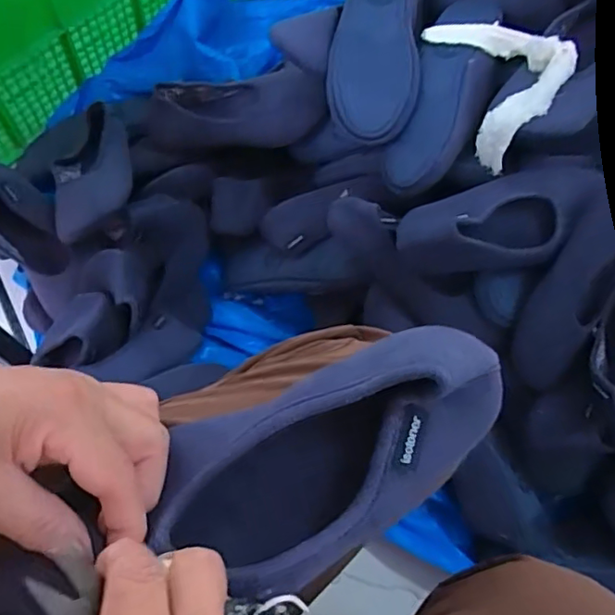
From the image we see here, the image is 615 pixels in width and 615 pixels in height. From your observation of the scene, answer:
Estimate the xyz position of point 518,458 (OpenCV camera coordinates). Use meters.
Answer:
(0.253, 0.182, 0.694)

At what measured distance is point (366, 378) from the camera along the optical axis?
10.59 inches

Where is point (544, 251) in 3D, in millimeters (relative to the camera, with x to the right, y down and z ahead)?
(253, -60, 618)

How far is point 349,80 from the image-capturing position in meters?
0.67

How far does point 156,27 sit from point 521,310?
2.438 ft

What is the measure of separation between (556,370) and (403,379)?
44.8cm

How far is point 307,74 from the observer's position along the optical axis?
0.67 meters

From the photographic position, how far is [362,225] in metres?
0.68

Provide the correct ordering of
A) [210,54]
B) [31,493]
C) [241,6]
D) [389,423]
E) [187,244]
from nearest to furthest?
[31,493] → [389,423] → [187,244] → [210,54] → [241,6]

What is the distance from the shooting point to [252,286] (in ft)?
2.57

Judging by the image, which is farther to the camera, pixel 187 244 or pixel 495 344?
pixel 187 244

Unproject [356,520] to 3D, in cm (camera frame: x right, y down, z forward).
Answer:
(2.2, 9.5, 25.8)

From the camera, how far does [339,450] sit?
0.966ft

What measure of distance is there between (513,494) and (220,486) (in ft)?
1.71

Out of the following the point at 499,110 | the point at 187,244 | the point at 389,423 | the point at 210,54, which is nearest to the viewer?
the point at 389,423

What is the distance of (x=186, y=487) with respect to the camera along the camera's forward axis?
272mm

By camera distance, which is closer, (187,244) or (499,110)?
(499,110)

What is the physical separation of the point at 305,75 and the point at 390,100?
0.346 ft

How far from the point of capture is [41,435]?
23.6cm

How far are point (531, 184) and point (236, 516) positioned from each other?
507 millimetres

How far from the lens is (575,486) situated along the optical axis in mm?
671

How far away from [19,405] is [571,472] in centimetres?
62.6

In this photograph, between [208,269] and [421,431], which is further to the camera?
[208,269]
